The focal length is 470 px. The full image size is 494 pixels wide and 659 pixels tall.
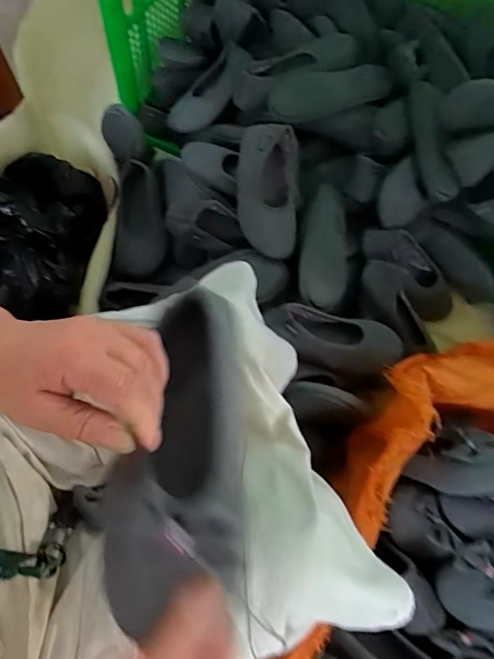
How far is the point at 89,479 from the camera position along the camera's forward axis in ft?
1.459

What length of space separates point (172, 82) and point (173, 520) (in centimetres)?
97.3

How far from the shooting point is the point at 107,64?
1050 millimetres

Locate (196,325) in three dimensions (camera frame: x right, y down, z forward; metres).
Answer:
(-0.042, -0.004, 0.350)

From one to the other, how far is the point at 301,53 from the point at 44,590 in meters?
0.964

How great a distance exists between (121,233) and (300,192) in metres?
0.341

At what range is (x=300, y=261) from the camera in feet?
2.672

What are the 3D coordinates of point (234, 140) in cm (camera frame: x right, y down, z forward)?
(-3.4, -37.9, 93.2)

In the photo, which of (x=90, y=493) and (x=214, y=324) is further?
(x=90, y=493)

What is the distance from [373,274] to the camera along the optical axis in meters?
0.850

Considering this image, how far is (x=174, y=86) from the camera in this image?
99.4 centimetres

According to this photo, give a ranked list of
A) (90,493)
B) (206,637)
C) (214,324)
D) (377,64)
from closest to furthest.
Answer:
(206,637)
(214,324)
(90,493)
(377,64)

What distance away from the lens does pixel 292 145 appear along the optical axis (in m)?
0.813

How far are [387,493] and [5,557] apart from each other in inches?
18.25

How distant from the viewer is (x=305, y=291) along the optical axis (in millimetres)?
807

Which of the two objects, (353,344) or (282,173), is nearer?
(353,344)

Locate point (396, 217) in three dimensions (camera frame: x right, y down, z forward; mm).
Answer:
(258, -204, 892)

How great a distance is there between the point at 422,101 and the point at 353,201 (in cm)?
19.3

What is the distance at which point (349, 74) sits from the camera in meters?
0.899

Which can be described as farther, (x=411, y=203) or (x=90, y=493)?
(x=411, y=203)

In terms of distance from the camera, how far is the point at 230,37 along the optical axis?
967 mm

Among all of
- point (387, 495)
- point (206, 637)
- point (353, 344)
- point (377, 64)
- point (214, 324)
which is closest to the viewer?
point (206, 637)

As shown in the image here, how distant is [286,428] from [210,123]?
695 mm
